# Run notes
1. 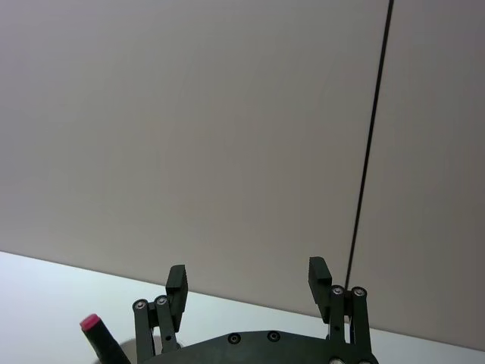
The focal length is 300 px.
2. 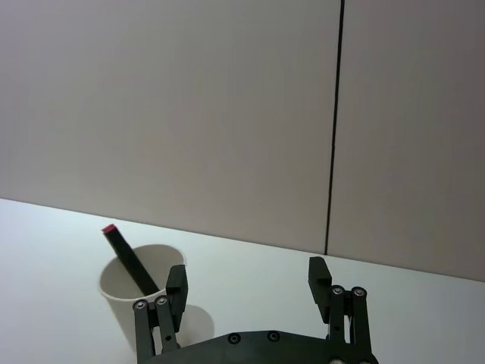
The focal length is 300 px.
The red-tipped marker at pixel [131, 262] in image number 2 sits 30.4 cm from the camera.
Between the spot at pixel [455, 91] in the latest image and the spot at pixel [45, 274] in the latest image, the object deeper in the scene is the spot at pixel [45, 274] in the latest image.
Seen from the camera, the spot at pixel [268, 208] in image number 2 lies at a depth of 47.6 cm.
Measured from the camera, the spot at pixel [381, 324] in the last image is 37.1 cm away.
